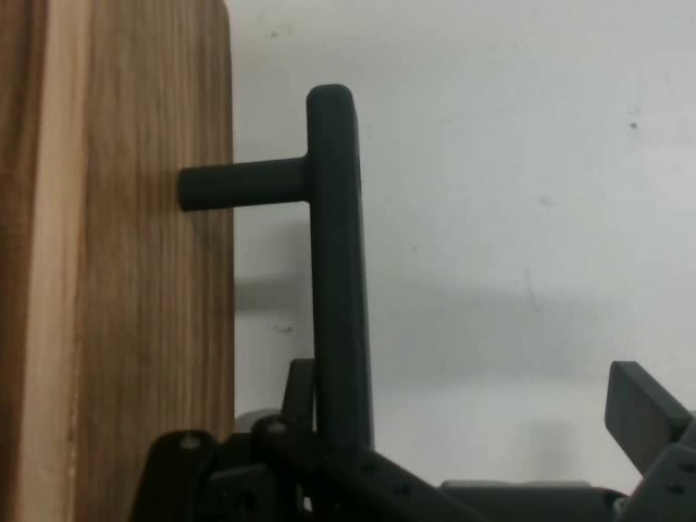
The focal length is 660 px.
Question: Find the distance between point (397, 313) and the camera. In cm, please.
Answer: Estimated at 24.9 centimetres.

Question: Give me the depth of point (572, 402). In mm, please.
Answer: 232 millimetres, roughly.

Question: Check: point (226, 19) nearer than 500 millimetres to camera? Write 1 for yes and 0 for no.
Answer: 1

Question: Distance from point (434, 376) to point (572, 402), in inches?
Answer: I get 1.9 inches.

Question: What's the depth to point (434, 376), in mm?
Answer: I'd say 242 millimetres.

